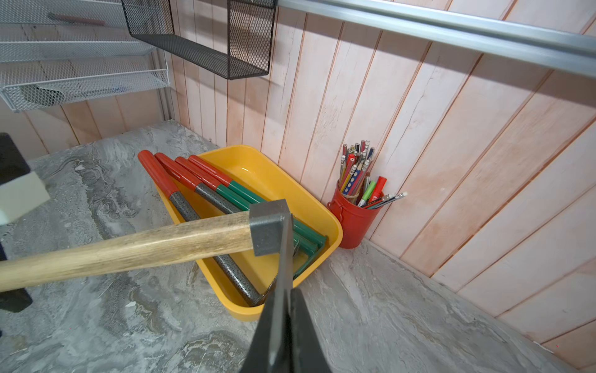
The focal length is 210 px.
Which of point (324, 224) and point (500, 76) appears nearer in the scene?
point (500, 76)

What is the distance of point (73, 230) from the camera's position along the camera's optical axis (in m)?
0.390

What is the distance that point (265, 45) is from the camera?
1.357 feet

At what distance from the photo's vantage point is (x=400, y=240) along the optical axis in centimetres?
44.8

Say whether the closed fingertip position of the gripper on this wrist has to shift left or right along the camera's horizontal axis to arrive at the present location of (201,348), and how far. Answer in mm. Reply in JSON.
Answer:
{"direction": "left", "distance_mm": 118}

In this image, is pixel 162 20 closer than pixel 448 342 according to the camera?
No

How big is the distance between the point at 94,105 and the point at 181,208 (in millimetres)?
498

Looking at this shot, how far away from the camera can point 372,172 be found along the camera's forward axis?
0.441 m

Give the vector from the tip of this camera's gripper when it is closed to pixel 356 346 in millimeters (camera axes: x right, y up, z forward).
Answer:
(110, -187, 230)

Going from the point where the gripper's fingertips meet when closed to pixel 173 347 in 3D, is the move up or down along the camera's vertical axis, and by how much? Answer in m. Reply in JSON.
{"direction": "down", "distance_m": 0.160}

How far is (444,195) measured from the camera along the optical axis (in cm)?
37.4

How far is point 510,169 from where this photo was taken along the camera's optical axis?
30.8cm

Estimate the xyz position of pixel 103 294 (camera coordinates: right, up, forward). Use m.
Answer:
(-0.282, -0.160, 0.321)

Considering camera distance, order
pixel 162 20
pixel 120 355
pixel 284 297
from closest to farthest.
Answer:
1. pixel 284 297
2. pixel 120 355
3. pixel 162 20

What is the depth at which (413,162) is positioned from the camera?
0.387 m

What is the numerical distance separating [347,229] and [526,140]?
28.5 centimetres

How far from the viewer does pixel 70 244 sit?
36.9 cm

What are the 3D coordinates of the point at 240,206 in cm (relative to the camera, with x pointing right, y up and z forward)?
(-9.0, -4.2, 41.2)

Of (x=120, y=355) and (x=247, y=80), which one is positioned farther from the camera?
(x=247, y=80)

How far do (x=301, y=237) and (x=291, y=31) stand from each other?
39.0 centimetres

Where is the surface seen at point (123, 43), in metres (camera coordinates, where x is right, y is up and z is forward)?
(-0.411, 0.331, 0.527)

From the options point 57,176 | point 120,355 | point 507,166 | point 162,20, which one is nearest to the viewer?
point 120,355

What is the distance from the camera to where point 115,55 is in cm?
52.8

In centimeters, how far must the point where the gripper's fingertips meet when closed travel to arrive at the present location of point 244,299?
25.3

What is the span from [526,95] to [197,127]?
788mm

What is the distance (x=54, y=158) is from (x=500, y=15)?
0.898 metres

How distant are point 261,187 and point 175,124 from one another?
1.460 ft
